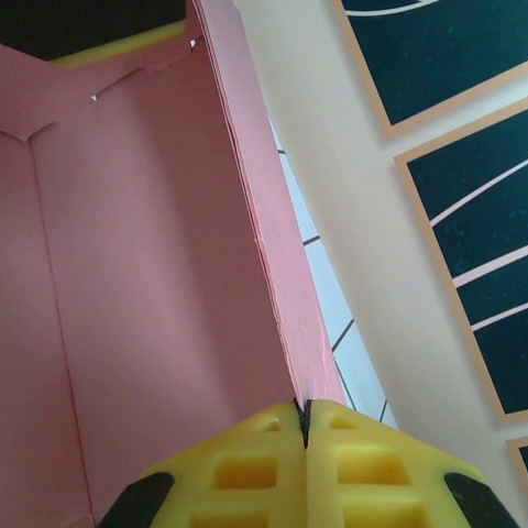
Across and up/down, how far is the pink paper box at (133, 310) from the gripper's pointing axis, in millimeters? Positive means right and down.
(-69, 22)
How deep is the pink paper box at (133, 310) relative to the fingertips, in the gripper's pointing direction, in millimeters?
82
